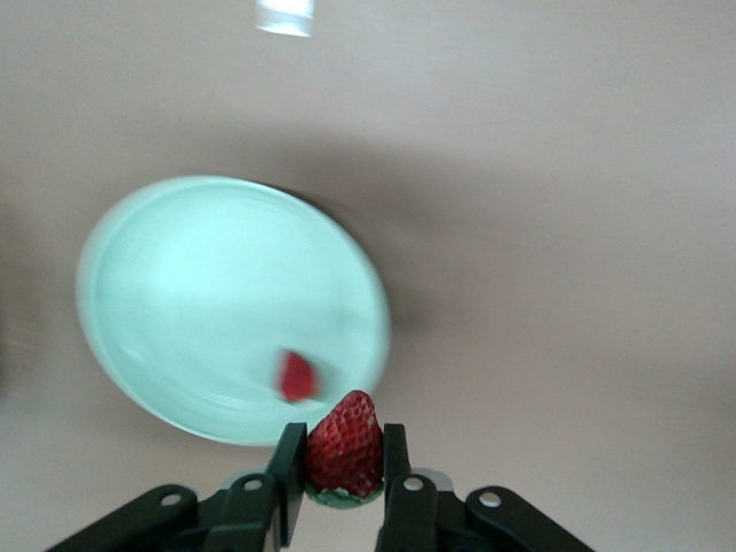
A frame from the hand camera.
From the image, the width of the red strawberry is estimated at 2.5 centimetres.
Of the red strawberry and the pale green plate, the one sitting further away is the pale green plate.
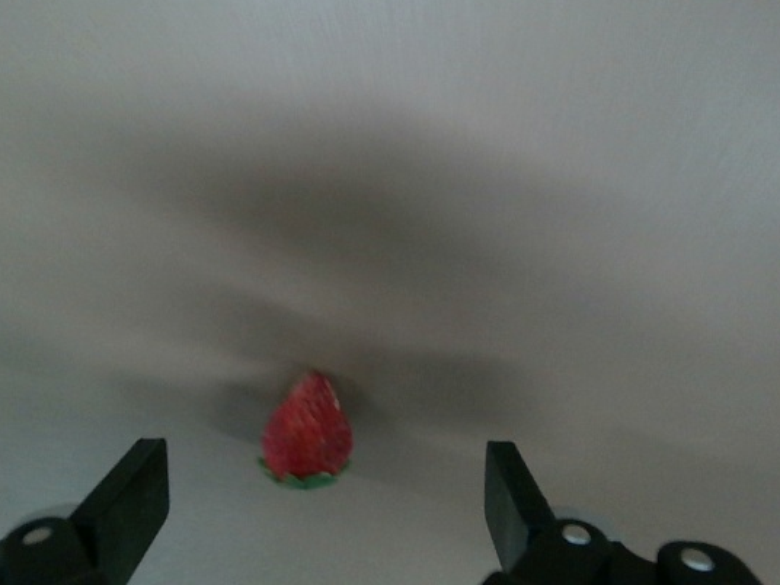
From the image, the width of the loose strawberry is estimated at 3.0 centimetres.
